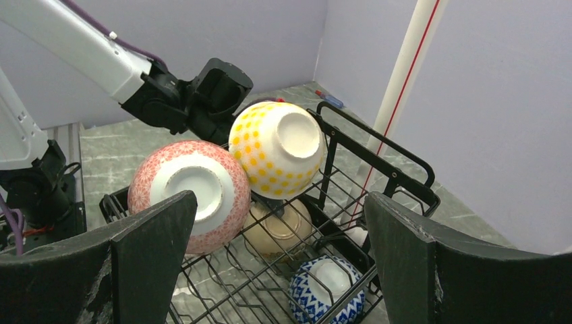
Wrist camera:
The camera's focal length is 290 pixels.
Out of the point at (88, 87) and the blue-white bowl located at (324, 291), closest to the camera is the blue-white bowl located at (324, 291).
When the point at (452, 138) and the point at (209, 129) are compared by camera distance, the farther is the point at (452, 138).
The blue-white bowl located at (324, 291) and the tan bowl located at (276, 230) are 10.3 centimetres apart.
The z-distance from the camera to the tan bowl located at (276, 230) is 41.7 centimetres.
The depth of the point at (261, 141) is 30.4 centimetres.
